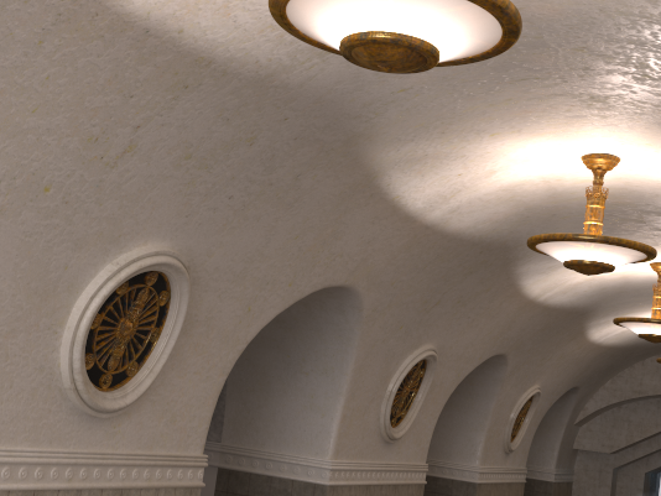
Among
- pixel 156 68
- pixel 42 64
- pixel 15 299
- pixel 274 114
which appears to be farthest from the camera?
pixel 274 114

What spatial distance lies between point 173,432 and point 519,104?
3.51 metres

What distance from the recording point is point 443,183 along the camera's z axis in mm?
9140

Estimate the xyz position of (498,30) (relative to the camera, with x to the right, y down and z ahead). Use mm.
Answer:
(649, -843, 4312)

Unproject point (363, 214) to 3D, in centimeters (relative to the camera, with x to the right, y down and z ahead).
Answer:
(27, -27, 898)

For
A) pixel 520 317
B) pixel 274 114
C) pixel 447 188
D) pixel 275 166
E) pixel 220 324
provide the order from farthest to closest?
pixel 520 317 > pixel 447 188 > pixel 220 324 > pixel 275 166 > pixel 274 114

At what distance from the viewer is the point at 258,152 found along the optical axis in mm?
7238

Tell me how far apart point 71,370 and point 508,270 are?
6581 millimetres

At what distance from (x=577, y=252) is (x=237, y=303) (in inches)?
105

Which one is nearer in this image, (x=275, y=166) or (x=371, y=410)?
(x=275, y=166)

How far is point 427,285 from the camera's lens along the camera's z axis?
445 inches

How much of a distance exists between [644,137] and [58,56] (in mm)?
4542

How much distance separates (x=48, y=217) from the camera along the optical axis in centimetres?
621

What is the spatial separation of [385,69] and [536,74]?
2.97 meters

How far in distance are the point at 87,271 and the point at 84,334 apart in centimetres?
40

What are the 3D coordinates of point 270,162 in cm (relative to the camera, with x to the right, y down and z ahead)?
(-41, -58, 744)

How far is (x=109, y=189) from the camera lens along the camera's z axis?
6.48 meters

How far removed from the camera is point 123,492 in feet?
25.3

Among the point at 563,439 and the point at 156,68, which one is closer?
the point at 156,68

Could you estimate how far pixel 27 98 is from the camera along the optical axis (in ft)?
18.0

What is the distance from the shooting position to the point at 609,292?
15.1 m

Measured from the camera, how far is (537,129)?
8.23m

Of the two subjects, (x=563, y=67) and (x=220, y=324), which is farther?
(x=220, y=324)
